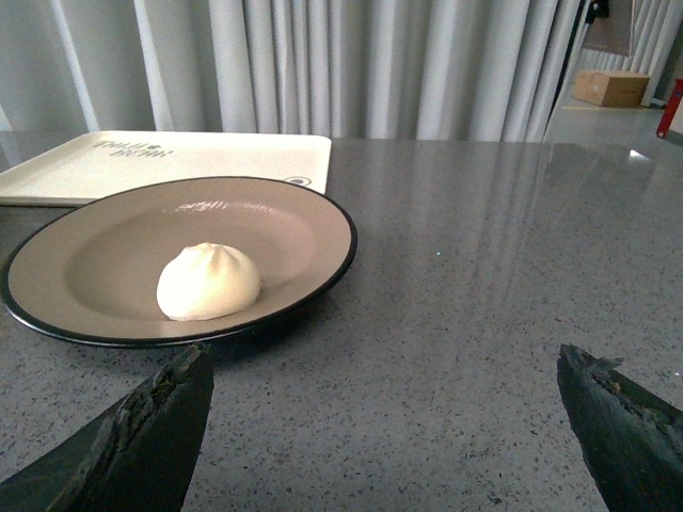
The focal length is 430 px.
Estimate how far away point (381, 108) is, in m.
0.711
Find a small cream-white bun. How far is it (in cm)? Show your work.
Pixel: (211, 282)
Endpoints: (157, 292), (256, 269)
Size in pixels = √((256 - 157)² + (292 - 269)²) = 102 px
Physical size ≈ 5.6 cm
Distance = focal length × physical size / size in pixels = 430 × 5.6 / 102 = 23.6 cm
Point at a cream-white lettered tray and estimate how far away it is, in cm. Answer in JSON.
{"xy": [100, 164], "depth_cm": 57.7}
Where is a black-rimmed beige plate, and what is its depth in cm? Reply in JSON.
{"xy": [79, 282], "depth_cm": 27.0}
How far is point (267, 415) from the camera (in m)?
0.224
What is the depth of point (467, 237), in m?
0.410
